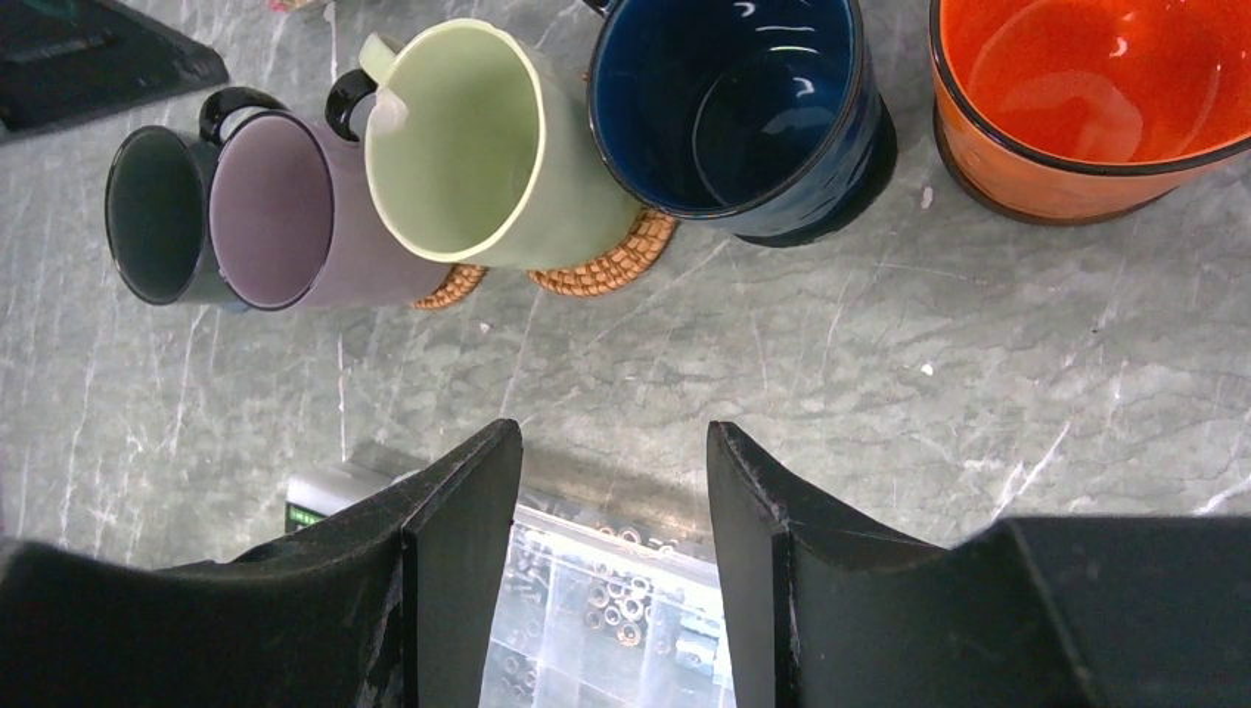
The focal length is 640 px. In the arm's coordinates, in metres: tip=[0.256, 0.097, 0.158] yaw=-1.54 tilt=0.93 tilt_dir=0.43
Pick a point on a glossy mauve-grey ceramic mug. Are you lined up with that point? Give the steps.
Glossy mauve-grey ceramic mug: pixel (279, 258)
Spot straight below the gripper: (783, 382)
Offset right in the image ≈ -0.234 m
Offset up in the image ≈ 0.058 m
Image right, in the arm's axes = (cos(yaw), sin(yaw)) = (cos(-1.54), sin(-1.54)) = (0.031, -1.000)
Image up, in the arm's axes = (-sin(yaw), cos(yaw)) = (1.000, 0.031)
Move = offset right × image right + offset up × image up = -0.234 × (0.031, -1.000) + 0.058 × (1.000, 0.031) = (0.051, 0.236) m
Goal = tip + move = (0.256, 0.097) + (0.051, 0.236) = (0.307, 0.333) m
Distance to move = √(0.051² + 0.236²) = 0.241 m
Lined up (within 0.02 m)? 0.241 ≥ 0.02, so no
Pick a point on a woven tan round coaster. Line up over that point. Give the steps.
Woven tan round coaster: pixel (466, 280)
Spot straight below the gripper: (783, 382)
Offset right in the image ≈ -0.173 m
Offset up in the image ≈ 0.049 m
Image right, in the arm's axes = (cos(yaw), sin(yaw)) = (cos(-1.54), sin(-1.54)) = (0.031, -1.000)
Image up, in the arm's axes = (-sin(yaw), cos(yaw)) = (1.000, 0.031)
Move = offset right × image right + offset up × image up = -0.173 × (0.031, -1.000) + 0.049 × (1.000, 0.031) = (0.044, 0.175) m
Goal = tip + move = (0.256, 0.097) + (0.044, 0.175) = (0.300, 0.272) m
Distance to move = √(0.044² + 0.175²) = 0.180 m
Lined up before the move (within 0.02 m)? 0.180 ≥ 0.02, so no
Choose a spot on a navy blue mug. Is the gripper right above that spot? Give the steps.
Navy blue mug: pixel (744, 129)
Spot straight below the gripper: (783, 382)
Offset right in the image ≈ -0.016 m
Offset up in the image ≈ 0.110 m
Image right, in the arm's axes = (cos(yaw), sin(yaw)) = (cos(-1.54), sin(-1.54)) = (0.031, -1.000)
Image up, in the arm's axes = (-sin(yaw), cos(yaw)) = (1.000, 0.031)
Move = offset right × image right + offset up × image up = -0.016 × (0.031, -1.000) + 0.110 × (1.000, 0.031) = (0.110, 0.019) m
Goal = tip + move = (0.256, 0.097) + (0.110, 0.019) = (0.366, 0.116) m
Distance to move = √(0.110² + 0.019²) = 0.112 m
Lined up (within 0.02 m)? 0.112 ≥ 0.02, so no
